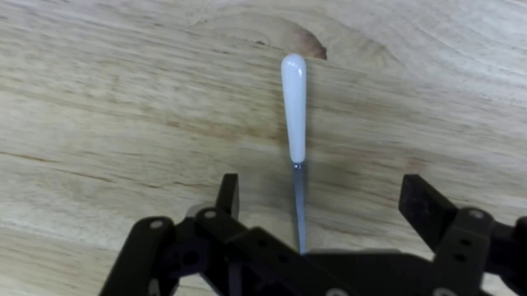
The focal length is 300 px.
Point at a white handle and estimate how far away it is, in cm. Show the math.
Location: (293, 64)
Edge pixels: (293, 54), (293, 162)
Size in the image = 162 - 54 = 108 px
Physical size ~ 6.1 cm
Distance = focal length * physical size / size in the image = 300 * 6.1 / 108 = 16.9 cm
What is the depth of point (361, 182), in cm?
18.8
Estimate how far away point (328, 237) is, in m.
0.200
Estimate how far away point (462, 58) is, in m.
0.165
